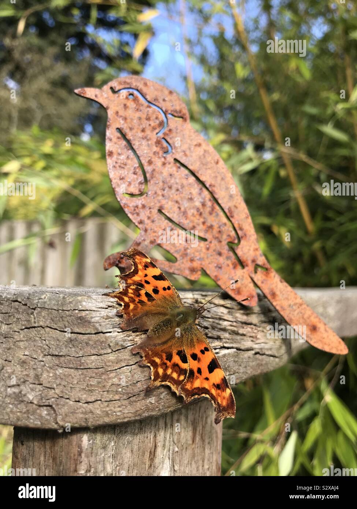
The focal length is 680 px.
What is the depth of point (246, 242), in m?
0.21
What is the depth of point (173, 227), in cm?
20.7
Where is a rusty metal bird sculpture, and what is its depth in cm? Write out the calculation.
Location: (189, 200)
Edge pixels: (93, 88), (333, 352)
Apparent size = sqrt((333 - 93)^2 + (352 - 88)^2) = 357 px
True size: about 11.0 cm
Depth = focal length * true size / apparent size = 680 * 11.0 / 357 = 21.0 cm
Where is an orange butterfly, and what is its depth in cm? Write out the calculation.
Location: (171, 336)
Edge pixels: (123, 254), (221, 419)
Apparent size = sqrt((221 - 123)^2 + (419 - 254)^2) = 192 px
True size: about 4.9 cm
Depth = focal length * true size / apparent size = 680 * 4.9 / 192 = 17.4 cm
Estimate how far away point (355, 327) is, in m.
0.29
